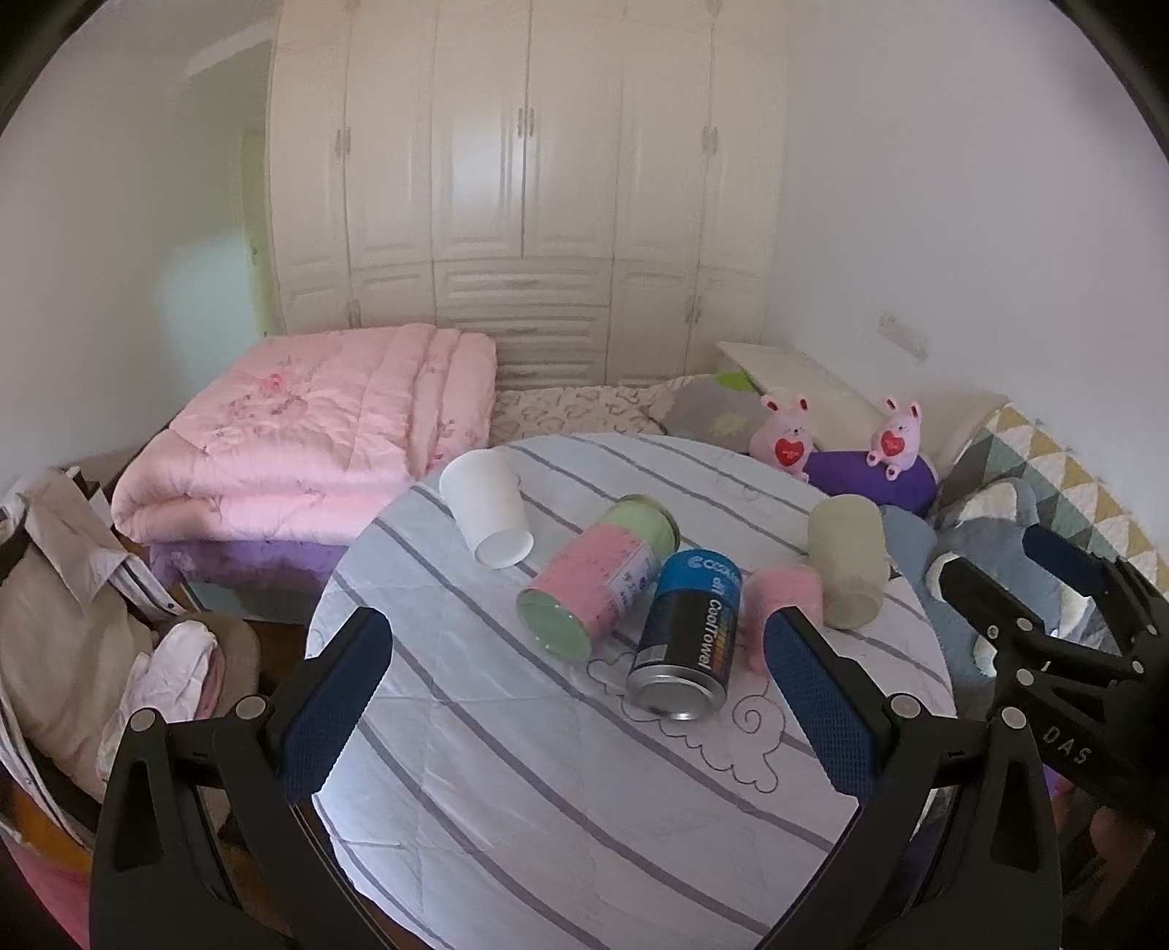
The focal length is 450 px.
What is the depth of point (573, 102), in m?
1.366
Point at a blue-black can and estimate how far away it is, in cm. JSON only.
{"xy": [687, 636], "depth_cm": 25.5}
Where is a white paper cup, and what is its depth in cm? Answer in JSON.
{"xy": [488, 508], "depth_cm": 35.9}
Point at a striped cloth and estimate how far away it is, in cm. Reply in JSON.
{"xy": [512, 768], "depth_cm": 23.3}
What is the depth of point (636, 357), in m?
2.072
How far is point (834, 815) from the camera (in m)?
0.192
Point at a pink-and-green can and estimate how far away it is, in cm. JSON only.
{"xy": [600, 578], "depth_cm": 29.4}
